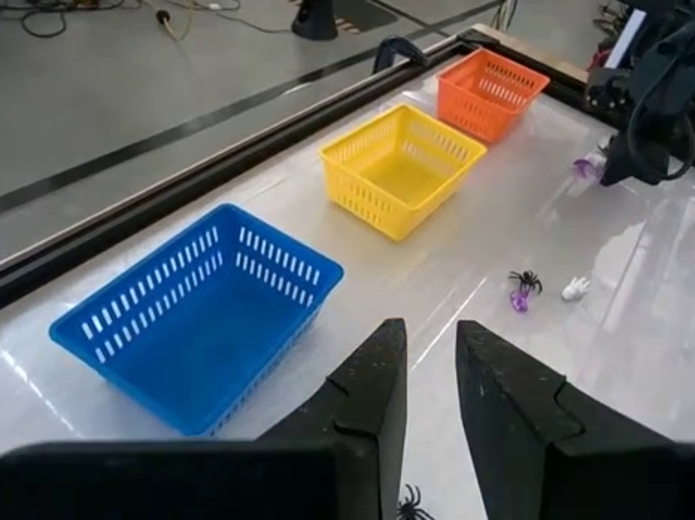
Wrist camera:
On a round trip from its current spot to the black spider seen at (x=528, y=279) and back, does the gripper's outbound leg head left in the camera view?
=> No
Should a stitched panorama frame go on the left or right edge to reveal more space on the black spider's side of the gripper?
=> Right
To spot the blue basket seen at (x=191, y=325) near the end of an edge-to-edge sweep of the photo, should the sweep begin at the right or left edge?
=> Right
